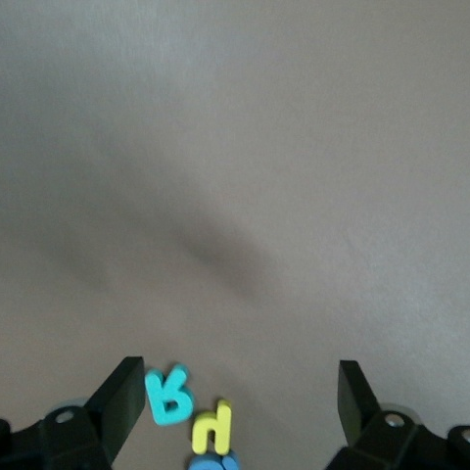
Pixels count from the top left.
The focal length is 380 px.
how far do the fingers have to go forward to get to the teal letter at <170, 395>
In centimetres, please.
6.4 centimetres
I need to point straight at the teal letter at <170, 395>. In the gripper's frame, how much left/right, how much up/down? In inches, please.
1.9 inches to the left; 1.5 inches down
